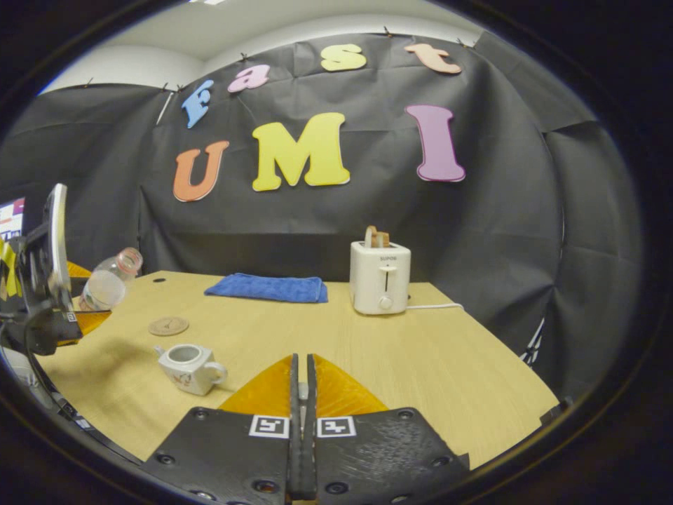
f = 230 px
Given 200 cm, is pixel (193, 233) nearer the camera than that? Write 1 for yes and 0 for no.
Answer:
1
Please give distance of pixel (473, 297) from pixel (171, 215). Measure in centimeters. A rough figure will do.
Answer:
127
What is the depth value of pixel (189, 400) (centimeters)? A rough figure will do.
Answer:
16
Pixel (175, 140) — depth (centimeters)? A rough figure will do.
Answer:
82
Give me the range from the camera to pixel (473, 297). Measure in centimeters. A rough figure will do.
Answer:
61
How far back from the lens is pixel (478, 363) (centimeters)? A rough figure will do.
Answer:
25
